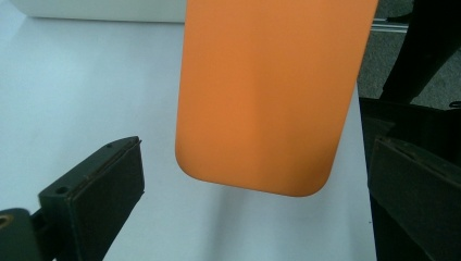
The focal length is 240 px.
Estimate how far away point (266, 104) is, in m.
0.095
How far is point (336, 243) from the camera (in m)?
0.161
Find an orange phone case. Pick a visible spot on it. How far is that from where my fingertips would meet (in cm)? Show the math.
Where the fingertips would meet: at (250, 146), depth ≈ 11.4 cm
Orange phone case: at (273, 54), depth ≈ 9.0 cm
Forward = object depth - fingertip depth = 9.0 - 11.4 = -2.4 cm
Right of the fingertips ≈ 0.7 cm
Down from the fingertips ≈ -3.6 cm
Straight-line distance = sqrt(forward^2 + right^2 + down^2) = sqrt((-2.4)^2 + 0.7^2 + (-3.6)^2) = 4.4 cm
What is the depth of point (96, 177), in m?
0.070
